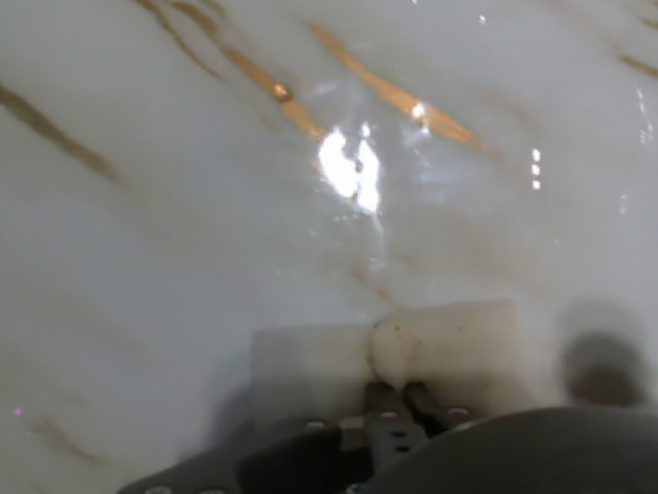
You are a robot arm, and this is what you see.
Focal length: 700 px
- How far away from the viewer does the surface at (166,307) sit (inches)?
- 9 in.
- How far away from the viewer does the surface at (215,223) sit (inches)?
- 9 in.
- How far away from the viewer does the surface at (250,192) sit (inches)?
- 9 in.
